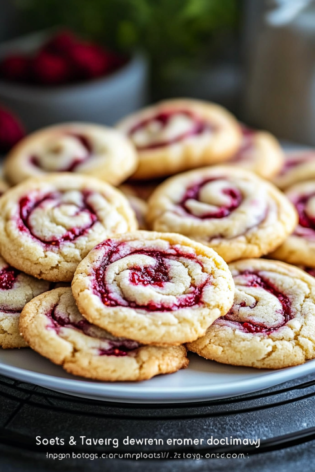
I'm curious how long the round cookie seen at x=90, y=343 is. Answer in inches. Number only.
2.9
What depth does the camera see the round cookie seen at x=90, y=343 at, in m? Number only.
0.328
